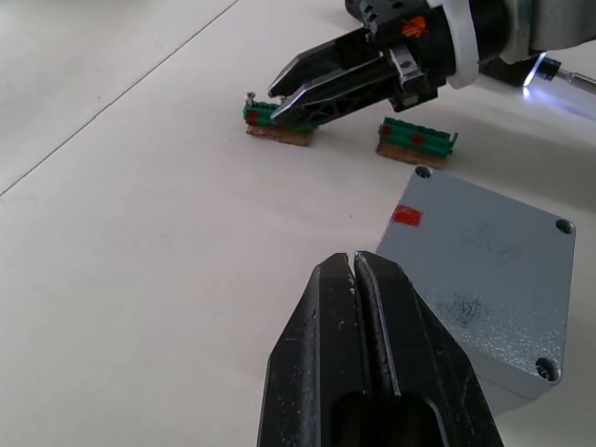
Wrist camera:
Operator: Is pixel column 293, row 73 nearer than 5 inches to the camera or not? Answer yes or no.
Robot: No.
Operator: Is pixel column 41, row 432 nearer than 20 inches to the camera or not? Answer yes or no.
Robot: Yes.
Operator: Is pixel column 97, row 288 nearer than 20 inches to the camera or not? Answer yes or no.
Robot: Yes.
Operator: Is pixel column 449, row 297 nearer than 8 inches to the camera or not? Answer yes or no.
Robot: Yes.
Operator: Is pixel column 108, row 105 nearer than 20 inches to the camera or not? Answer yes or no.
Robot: Yes.
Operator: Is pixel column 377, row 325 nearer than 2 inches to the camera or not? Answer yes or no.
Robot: No.
